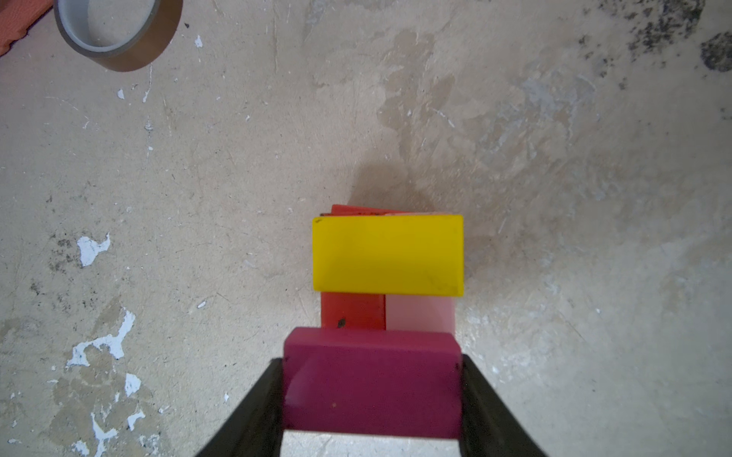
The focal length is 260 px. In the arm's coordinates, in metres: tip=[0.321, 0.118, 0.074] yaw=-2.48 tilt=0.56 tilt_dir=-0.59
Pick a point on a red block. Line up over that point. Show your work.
Red block: at (352, 312)
Where the gripper would land: (382, 322)
Gap right in the image ≈ -0.008 m
Gap up in the image ≈ 0.016 m
Image right, in the arm's axes = (cos(yaw), sin(yaw)) = (cos(-2.48), sin(-2.48)) = (-0.789, -0.614)
Image up, in the arm's axes = (-sin(yaw), cos(yaw)) = (0.614, -0.789)
Move = gap right × image right + gap up × image up = -0.008 × (-0.789, -0.614) + 0.016 × (0.614, -0.789) = (0.016, -0.008) m
Goal = tip + move = (0.321, 0.118) + (0.016, -0.008) = (0.337, 0.110) m
Distance to move = √(0.016² + (-0.008)²) = 0.018 m
Lined up before the move (within 0.02 m)? 0.018 < 0.02, so yes
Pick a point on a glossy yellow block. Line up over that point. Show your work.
Glossy yellow block: at (388, 255)
Where the gripper would land: (382, 322)
Gap right in the image ≈ 0.010 m
Gap up in the image ≈ 0.040 m
Image right, in the arm's axes = (cos(yaw), sin(yaw)) = (cos(-2.48), sin(-2.48)) = (-0.789, -0.614)
Image up, in the arm's axes = (-sin(yaw), cos(yaw)) = (0.614, -0.789)
Move = gap right × image right + gap up × image up = 0.010 × (-0.789, -0.614) + 0.040 × (0.614, -0.789) = (0.017, -0.038) m
Goal = tip + move = (0.321, 0.118) + (0.017, -0.038) = (0.338, 0.080) m
Distance to move = √(0.017² + (-0.038)²) = 0.042 m
Lined up before the move (within 0.02 m)? 0.042 ≥ 0.02, so no
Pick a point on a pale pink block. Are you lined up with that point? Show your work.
Pale pink block: at (420, 314)
Where the gripper would land: (382, 322)
Gap right in the image ≈ 0.021 m
Gap up in the image ≈ 0.016 m
Image right, in the arm's axes = (cos(yaw), sin(yaw)) = (cos(-2.48), sin(-2.48)) = (-0.789, -0.614)
Image up, in the arm's axes = (-sin(yaw), cos(yaw)) = (0.614, -0.789)
Move = gap right × image right + gap up × image up = 0.021 × (-0.789, -0.614) + 0.016 × (0.614, -0.789) = (-0.007, -0.026) m
Goal = tip + move = (0.321, 0.118) + (-0.007, -0.026) = (0.314, 0.092) m
Distance to move = √((-0.007)² + (-0.026)²) = 0.027 m
Lined up (within 0.02 m)? 0.027 ≥ 0.02, so no
